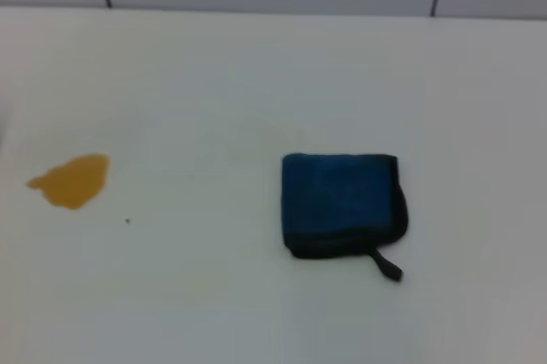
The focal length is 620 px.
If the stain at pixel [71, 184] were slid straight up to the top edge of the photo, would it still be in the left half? yes
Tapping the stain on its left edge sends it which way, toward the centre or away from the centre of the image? toward the centre
